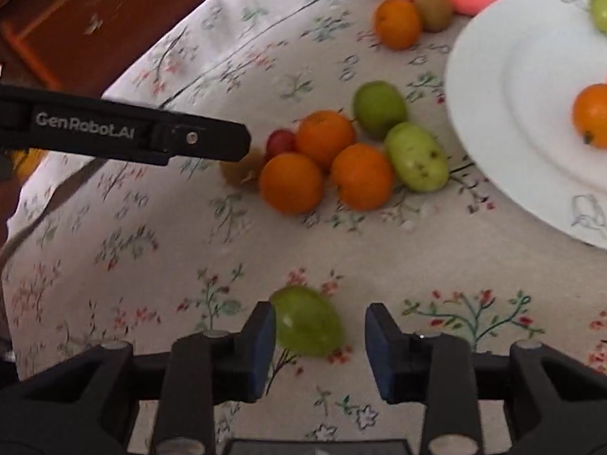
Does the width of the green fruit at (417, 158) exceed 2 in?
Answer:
No.
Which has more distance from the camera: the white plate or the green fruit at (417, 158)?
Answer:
As for the green fruit at (417, 158) and the white plate, the farther away is the white plate.
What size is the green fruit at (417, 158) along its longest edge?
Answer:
Taking its longest dimension, the green fruit at (417, 158) measures about 1.4 in.
